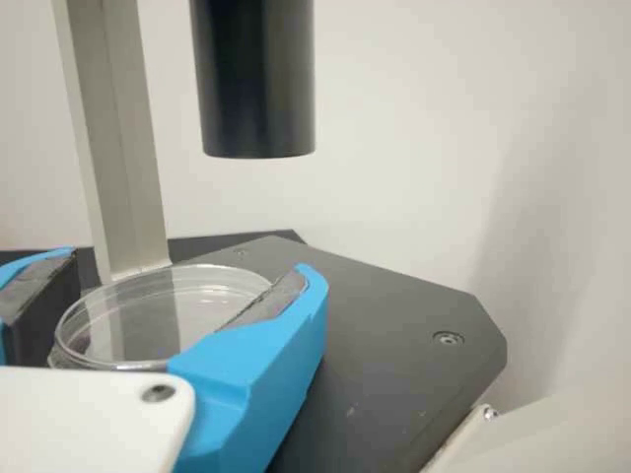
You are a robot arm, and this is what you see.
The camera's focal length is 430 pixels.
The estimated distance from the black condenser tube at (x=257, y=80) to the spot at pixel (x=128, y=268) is 7.2in.
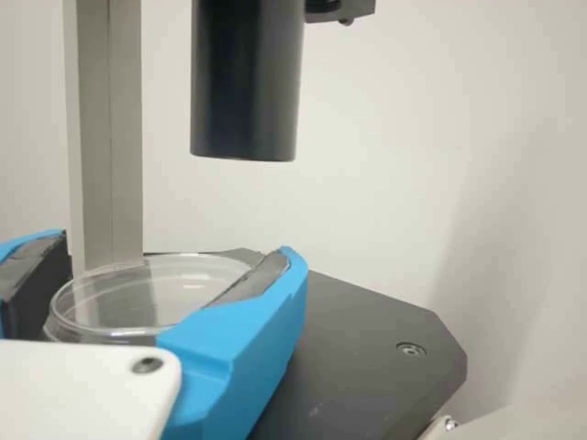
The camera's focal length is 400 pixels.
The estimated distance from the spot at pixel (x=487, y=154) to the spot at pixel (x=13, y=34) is 34.1in.
